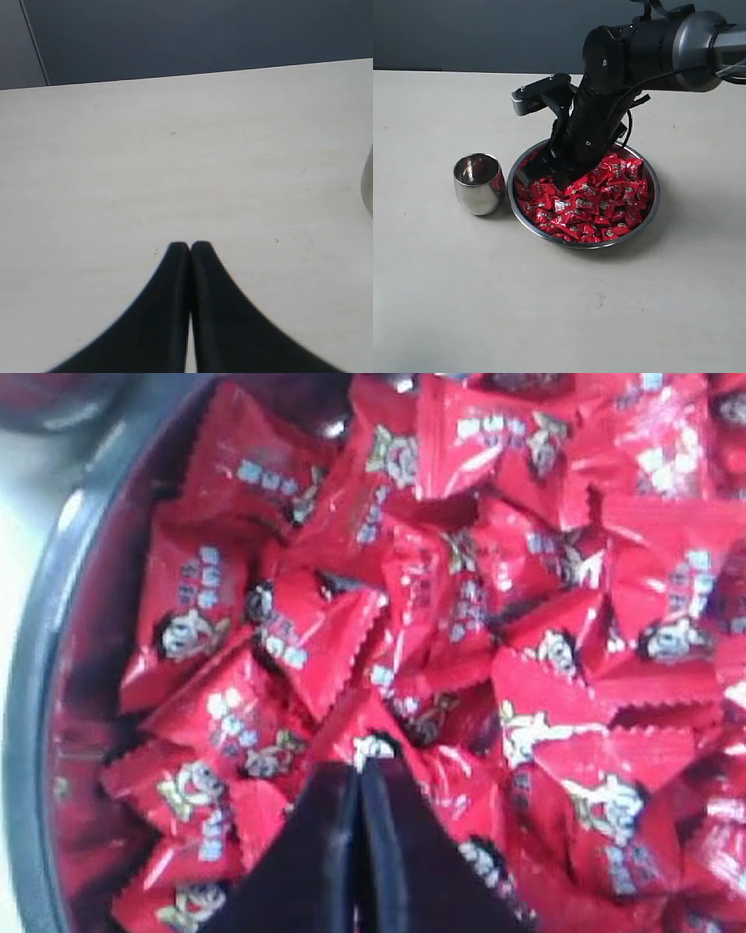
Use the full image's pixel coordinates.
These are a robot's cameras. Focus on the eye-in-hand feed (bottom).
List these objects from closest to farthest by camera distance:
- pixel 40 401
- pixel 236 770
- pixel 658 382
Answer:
pixel 40 401 → pixel 658 382 → pixel 236 770

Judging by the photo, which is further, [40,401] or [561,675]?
[561,675]

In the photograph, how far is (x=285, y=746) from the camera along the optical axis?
0.177 metres

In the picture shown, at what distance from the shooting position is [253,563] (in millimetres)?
180

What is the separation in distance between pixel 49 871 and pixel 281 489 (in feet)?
0.281

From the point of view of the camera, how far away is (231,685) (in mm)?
172

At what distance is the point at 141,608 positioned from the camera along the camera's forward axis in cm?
16.7

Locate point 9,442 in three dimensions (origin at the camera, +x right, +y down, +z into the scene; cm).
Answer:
(-6.4, -3.7, 14.3)

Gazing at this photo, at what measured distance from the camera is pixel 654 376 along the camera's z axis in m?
0.156

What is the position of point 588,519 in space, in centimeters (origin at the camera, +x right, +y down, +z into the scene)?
(4.4, -2.7, 16.8)

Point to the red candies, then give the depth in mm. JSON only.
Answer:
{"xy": [619, 566], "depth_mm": 160}

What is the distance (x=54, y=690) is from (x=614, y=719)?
107 millimetres

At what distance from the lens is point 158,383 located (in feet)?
0.490

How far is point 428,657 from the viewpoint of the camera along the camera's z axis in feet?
0.541

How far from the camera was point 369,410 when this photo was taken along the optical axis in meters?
0.166

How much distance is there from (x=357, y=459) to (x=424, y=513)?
0.018 m

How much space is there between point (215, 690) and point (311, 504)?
0.144 feet
